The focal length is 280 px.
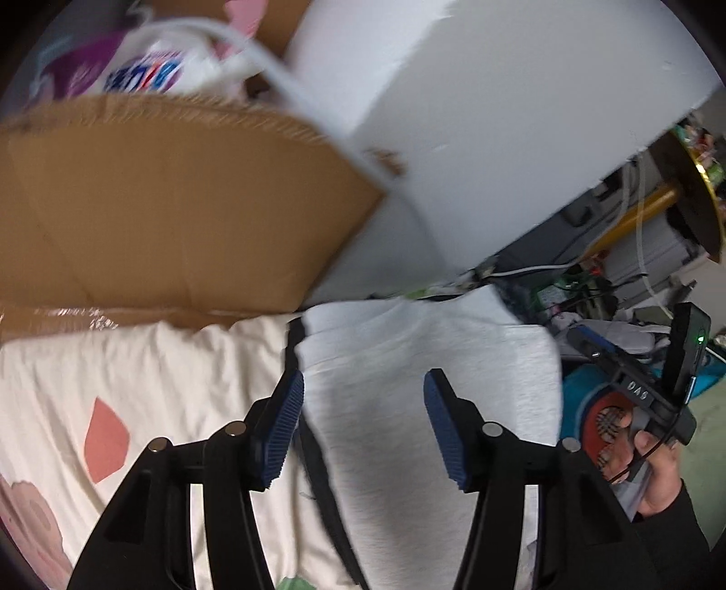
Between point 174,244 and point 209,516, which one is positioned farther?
point 174,244

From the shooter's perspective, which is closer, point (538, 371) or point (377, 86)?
point (377, 86)

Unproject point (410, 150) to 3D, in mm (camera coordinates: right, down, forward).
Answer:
(28, -93, 153)

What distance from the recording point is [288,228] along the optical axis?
0.627 feet

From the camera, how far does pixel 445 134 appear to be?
145 millimetres

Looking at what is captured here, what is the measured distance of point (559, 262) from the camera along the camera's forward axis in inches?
22.14

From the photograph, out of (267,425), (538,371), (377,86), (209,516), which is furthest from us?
(538,371)

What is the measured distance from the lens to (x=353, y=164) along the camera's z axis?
15.1cm

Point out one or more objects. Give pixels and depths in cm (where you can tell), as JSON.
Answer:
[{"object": "grey sweatshirt", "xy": [422, 363]}, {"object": "black garment", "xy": [318, 459]}, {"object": "cream sheet", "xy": [150, 377], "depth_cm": 20.0}]

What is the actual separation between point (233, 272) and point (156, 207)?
3.68 inches

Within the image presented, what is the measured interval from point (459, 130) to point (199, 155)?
0.151m

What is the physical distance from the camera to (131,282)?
0.184 m

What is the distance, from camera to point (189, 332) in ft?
0.758

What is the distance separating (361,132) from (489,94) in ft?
0.265

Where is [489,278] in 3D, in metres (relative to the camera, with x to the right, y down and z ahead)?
(0.285, -0.054, 0.595)

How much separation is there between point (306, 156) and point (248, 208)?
0.179 ft

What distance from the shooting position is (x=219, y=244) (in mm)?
185

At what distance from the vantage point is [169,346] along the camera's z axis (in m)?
0.218
